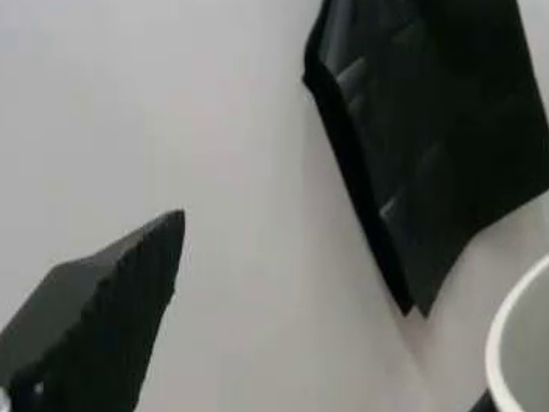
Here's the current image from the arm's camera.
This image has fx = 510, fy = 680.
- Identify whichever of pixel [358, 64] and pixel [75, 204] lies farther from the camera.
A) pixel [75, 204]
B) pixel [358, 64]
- B
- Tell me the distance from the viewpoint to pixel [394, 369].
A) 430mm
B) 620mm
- B
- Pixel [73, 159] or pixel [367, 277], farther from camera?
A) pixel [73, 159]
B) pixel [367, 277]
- B
